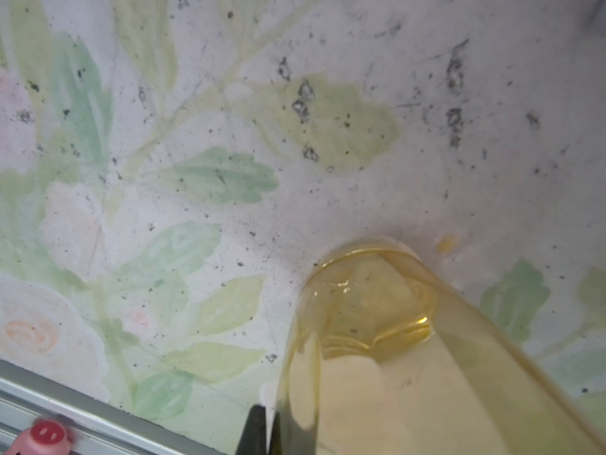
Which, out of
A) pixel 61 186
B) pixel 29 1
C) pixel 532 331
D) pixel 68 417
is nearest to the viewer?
pixel 29 1

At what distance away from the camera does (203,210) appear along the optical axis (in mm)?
126

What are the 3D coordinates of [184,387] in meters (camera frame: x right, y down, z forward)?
(-0.066, 0.084, 0.159)

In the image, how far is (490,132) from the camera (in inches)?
4.67

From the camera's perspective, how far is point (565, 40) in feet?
0.360

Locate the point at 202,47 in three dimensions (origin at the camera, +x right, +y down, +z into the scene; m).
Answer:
(-0.036, -0.058, 0.107)

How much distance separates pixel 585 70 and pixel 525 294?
0.081m

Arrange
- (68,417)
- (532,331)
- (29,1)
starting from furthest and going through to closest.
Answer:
1. (68,417)
2. (532,331)
3. (29,1)

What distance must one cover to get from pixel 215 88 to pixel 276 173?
0.036 meters

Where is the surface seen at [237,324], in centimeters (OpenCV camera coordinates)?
(-3.3, 4.6, 14.6)

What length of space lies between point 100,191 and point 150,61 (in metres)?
0.054

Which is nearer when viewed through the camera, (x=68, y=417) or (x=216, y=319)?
(x=216, y=319)

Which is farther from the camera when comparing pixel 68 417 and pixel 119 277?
pixel 68 417

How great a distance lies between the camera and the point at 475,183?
4.90 inches

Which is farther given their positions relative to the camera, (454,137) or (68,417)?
(68,417)

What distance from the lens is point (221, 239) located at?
0.130 meters

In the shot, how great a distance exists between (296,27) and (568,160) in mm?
108

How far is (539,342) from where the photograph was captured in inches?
5.92

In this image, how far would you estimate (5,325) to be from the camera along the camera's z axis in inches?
5.69

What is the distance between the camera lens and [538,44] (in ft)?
0.360

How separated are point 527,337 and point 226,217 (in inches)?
5.81

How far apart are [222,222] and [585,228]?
146 mm

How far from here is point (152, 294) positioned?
0.456 feet
